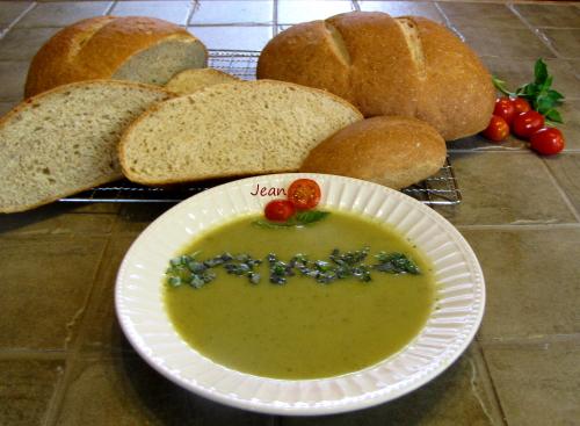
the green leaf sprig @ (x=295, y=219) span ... 0.055 meters
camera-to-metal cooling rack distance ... 0.709 meters
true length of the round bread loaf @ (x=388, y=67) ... 0.198 meters
